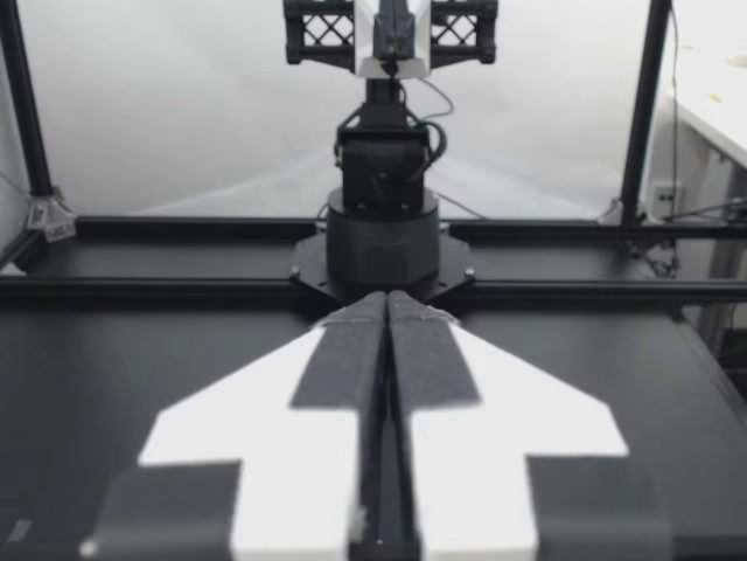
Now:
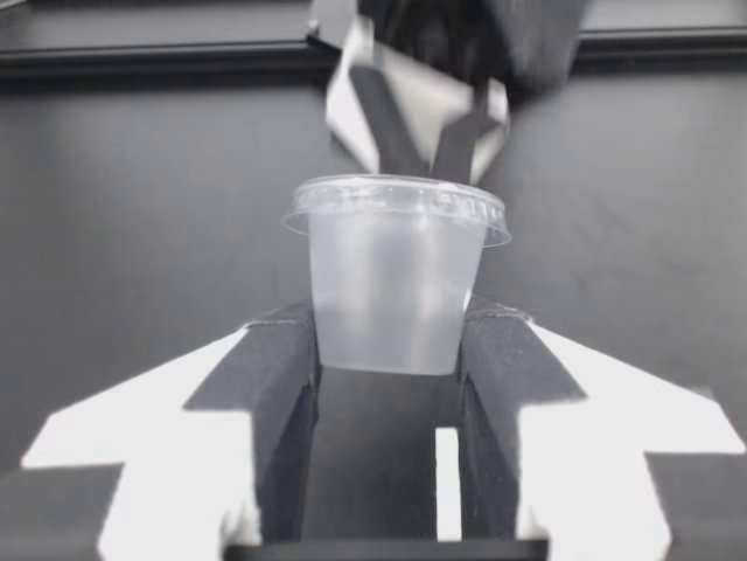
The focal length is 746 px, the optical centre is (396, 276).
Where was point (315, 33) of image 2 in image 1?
[296, 275]
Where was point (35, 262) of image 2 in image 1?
[100, 434]
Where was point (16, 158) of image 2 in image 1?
[78, 359]
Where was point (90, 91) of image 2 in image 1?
[128, 310]
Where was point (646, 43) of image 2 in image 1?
[526, 289]
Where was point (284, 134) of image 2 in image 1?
[272, 347]
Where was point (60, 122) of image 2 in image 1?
[108, 333]
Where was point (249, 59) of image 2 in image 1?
[247, 290]
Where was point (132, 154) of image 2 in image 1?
[163, 359]
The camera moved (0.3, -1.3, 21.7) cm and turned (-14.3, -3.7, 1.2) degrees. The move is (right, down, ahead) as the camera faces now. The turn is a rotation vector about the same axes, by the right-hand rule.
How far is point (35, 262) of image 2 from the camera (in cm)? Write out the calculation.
Same point in image 1: (100, 434)
Lens distortion: small
With the camera's turn undone = (100, 434) rotated by (14.3, 3.7, -1.2) degrees = (162, 249)
Parallax in x = 162 - 35 = 127 px
Pixels from centre = 162 - 396 = -234 px
Depth = (focal length · move right - pixels from centre · move ahead) / parallax = (746 · 0.3 - (-234) · 21.7) / 127 = (223.8 - (-5077.8)) / 127 = 5301.6 / 127 = 41.7 cm
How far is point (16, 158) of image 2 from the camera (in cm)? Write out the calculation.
Same point in image 1: (78, 359)
Lens distortion: small
With the camera's turn undone = (78, 359) rotated by (14.3, 3.7, -1.2) degrees = (133, 178)
Parallax in x = 133 - 16 = 117 px
Pixels from centre = 133 - 396 = -263 px
Depth = (focal length · move right - pixels from centre · move ahead) / parallax = (746 · 0.3 - (-263) · 21.7) / 117 = (223.8 - (-5707.1)) / 117 = 5930.9 / 117 = 50.7 cm
